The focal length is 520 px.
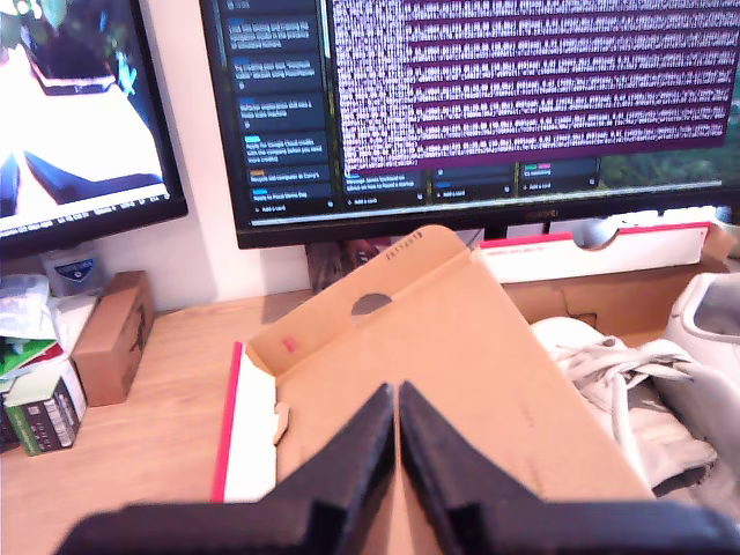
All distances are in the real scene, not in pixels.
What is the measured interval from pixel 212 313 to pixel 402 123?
31.6 cm

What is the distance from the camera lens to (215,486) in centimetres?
31.9

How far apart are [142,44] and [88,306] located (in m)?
0.251

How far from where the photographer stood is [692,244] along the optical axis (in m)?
0.456

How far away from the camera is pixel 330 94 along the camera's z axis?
0.436 meters

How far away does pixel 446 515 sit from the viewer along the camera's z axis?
0.245 ft

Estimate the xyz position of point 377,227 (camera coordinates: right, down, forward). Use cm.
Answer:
(-0.5, -5.7, 48.6)

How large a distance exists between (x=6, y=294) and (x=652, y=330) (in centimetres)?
58.6

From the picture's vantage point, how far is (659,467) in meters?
0.293

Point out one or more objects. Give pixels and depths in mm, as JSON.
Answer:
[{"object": "white shoes", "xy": [659, 380], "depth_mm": 343}]

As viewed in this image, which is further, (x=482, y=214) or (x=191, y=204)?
(x=191, y=204)

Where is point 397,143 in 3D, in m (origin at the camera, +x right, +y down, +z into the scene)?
(0.012, -0.127, 0.458)

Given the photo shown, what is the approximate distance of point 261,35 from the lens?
1.353 feet

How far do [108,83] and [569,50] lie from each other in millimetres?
388

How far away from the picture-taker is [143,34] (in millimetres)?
449

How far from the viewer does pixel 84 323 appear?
0.487m

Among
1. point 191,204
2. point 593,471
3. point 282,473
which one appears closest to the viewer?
point 593,471

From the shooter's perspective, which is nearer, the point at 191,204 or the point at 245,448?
the point at 245,448
